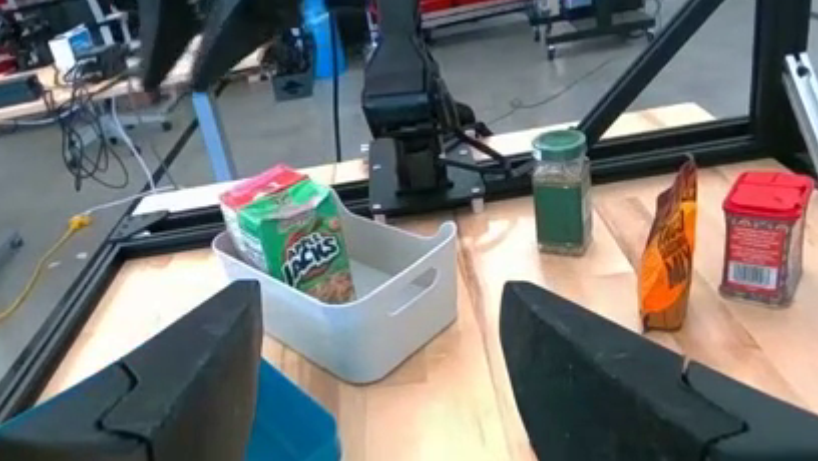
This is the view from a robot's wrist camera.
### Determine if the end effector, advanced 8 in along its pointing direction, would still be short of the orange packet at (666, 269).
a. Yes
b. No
a

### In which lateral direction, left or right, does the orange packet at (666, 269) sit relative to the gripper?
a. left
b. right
b

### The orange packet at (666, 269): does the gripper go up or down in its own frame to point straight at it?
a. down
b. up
a

